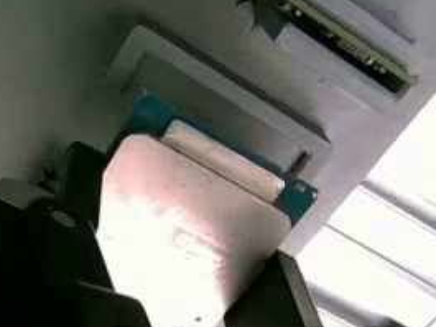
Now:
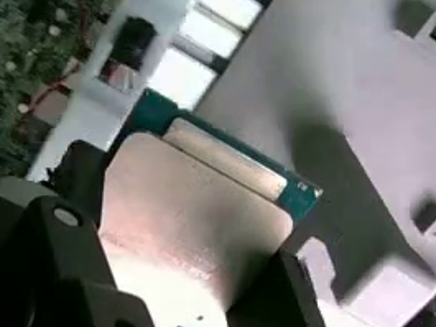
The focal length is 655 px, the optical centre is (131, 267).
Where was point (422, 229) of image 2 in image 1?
hidden
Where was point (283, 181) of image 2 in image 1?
moved
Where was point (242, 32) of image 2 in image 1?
out of view
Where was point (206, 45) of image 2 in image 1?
out of view
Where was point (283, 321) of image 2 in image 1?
on the gripper
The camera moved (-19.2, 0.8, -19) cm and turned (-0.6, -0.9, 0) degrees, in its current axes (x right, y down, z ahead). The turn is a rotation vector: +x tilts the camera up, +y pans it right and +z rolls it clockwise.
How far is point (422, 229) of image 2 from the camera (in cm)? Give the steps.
Match in image 1: hidden, so can't triangulate
Depth by eye: about 37.0 cm
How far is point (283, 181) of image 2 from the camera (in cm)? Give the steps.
Match in image 1: it moved, so can't triangulate
Depth by eye: about 14.4 cm
